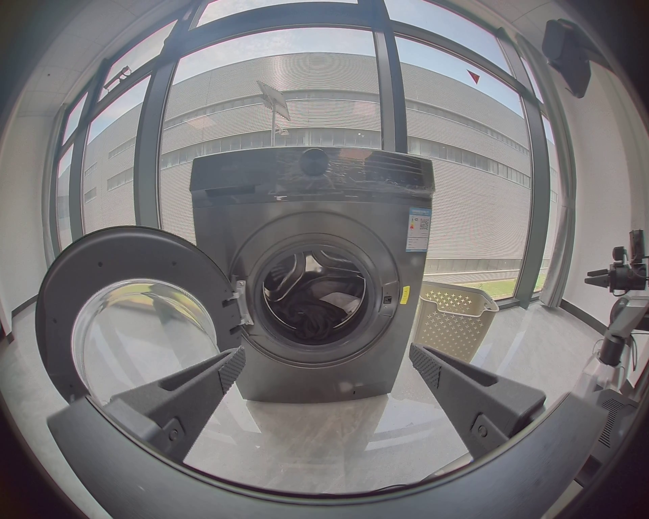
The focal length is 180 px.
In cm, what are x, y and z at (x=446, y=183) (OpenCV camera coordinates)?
(80.5, -49.7, 95.7)

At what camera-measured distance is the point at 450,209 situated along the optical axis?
3.241 ft

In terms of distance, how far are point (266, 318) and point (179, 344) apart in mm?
235

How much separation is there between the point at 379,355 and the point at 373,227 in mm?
405

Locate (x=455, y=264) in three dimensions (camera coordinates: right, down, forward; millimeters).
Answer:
(932, 40, 1065)

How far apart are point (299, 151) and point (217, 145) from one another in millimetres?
1005

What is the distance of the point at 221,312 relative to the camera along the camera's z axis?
358mm

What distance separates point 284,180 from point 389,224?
260 mm

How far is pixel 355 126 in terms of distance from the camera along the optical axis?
912 millimetres

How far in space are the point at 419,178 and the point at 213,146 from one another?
123.8 cm

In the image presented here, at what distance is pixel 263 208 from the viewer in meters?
0.370

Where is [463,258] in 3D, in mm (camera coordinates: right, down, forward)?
(1007, -5, 1060)

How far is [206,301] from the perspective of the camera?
0.323m

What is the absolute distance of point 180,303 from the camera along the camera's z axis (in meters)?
0.265

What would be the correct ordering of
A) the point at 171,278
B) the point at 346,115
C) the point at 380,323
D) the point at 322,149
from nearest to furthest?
1. the point at 171,278
2. the point at 322,149
3. the point at 380,323
4. the point at 346,115

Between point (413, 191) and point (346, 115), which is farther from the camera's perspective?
point (346, 115)

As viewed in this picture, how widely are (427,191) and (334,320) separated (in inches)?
17.42

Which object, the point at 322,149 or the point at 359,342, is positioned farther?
the point at 359,342

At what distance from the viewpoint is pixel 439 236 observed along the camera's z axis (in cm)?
101.9

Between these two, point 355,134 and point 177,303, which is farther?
point 355,134

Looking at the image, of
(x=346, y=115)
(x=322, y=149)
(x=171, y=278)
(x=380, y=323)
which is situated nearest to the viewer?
(x=171, y=278)

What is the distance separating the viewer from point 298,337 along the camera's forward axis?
509mm

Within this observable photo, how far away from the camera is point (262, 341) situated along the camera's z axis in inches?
18.59
